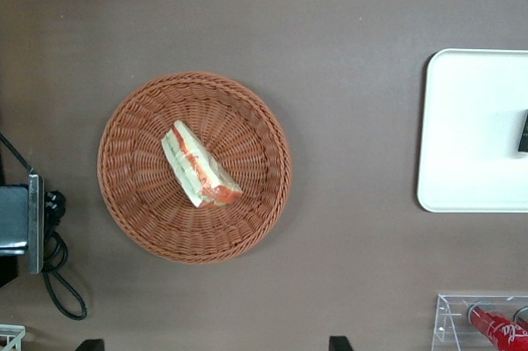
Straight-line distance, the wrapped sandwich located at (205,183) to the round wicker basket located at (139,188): 6.0 in.
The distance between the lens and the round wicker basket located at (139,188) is 24.8 in.
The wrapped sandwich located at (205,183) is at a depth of 21.2 in.
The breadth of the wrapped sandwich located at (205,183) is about 2.3 in.
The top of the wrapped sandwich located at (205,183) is 4.3 in above the tabletop.
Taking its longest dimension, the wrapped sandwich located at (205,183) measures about 5.7 in.
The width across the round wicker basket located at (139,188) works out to 11.5 in.
